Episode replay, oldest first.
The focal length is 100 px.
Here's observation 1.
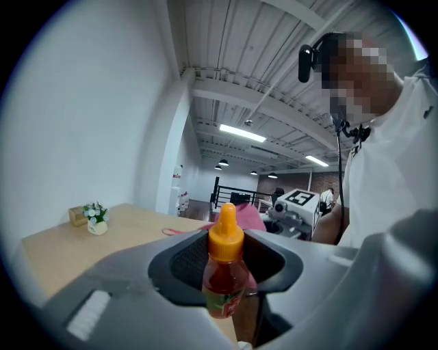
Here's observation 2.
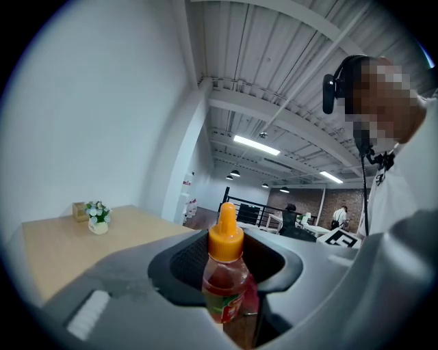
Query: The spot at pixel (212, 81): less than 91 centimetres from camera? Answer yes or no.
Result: No
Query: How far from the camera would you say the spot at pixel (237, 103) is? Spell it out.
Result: One hundred fifty-eight centimetres
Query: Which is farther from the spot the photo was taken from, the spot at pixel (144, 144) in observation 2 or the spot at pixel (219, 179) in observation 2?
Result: The spot at pixel (219, 179) in observation 2
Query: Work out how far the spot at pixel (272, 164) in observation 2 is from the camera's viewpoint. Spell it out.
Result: Three hundred eighty-four centimetres
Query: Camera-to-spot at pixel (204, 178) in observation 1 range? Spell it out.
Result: Four hundred fifty-eight centimetres
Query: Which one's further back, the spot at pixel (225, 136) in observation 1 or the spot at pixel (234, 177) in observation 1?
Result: The spot at pixel (234, 177) in observation 1
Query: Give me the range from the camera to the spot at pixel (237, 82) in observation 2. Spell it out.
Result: One hundred thirty-nine centimetres
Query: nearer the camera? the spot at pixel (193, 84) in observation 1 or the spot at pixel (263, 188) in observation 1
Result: The spot at pixel (193, 84) in observation 1
